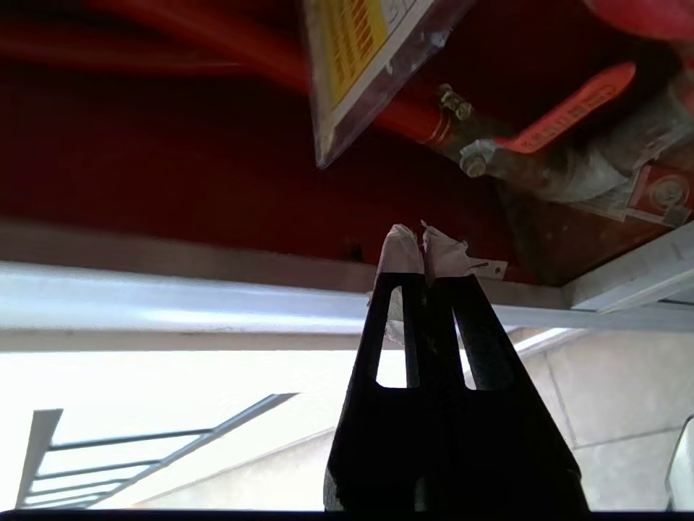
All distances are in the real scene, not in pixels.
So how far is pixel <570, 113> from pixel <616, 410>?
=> about 127.3 cm
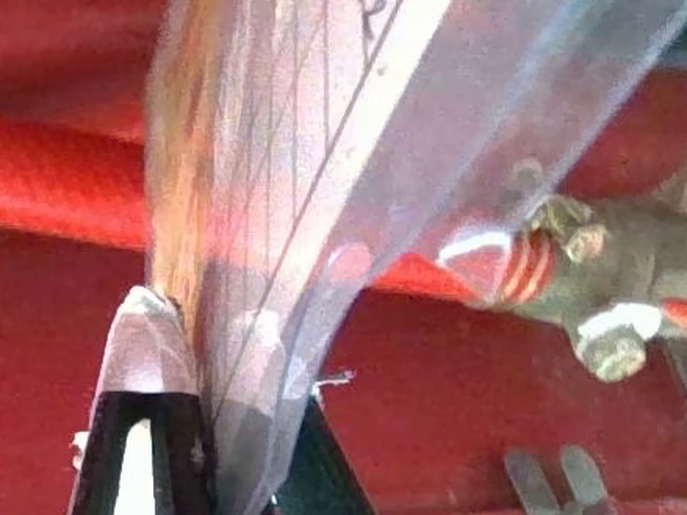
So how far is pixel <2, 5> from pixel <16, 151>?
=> about 7.5 cm
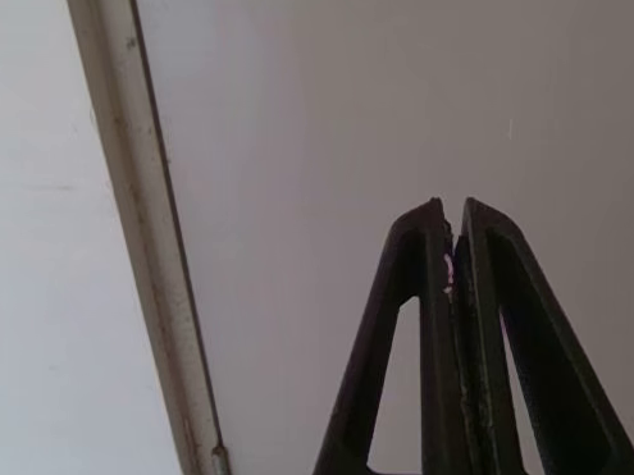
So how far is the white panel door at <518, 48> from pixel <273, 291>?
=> about 28.9 cm
